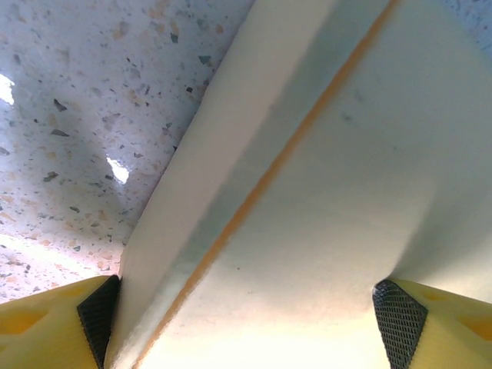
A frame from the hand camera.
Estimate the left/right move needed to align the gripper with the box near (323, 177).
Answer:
0.6 inches right
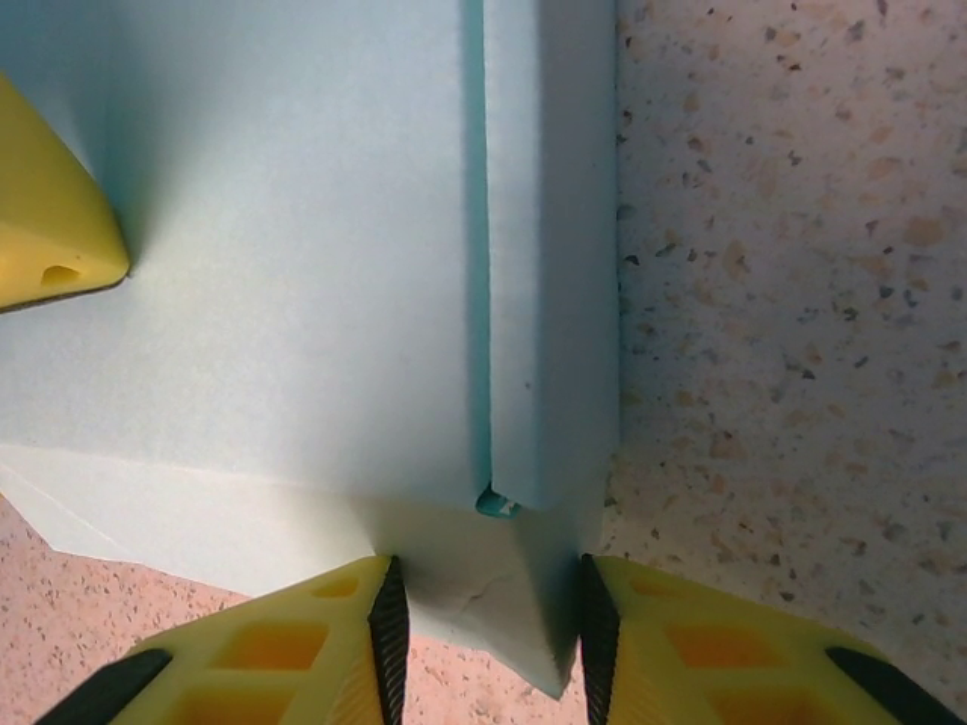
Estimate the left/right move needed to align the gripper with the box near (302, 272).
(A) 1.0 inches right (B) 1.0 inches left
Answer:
B
